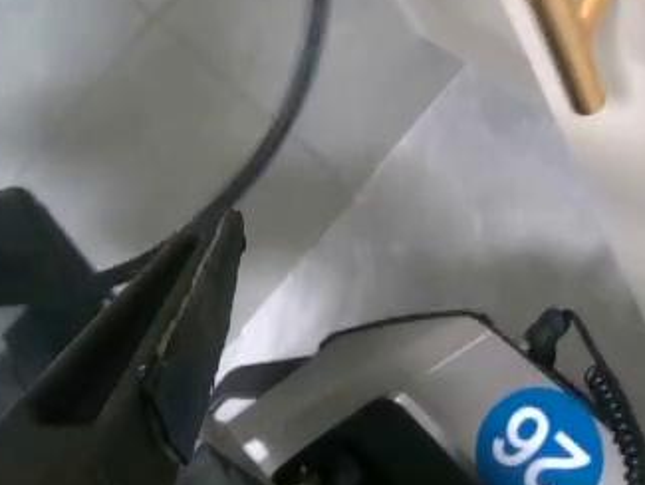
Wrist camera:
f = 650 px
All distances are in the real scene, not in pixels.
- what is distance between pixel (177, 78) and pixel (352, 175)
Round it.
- 29 centimeters
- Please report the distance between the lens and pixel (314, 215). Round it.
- 92 centimeters
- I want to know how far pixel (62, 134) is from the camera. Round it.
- 69 centimeters
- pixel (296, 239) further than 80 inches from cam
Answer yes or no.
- no
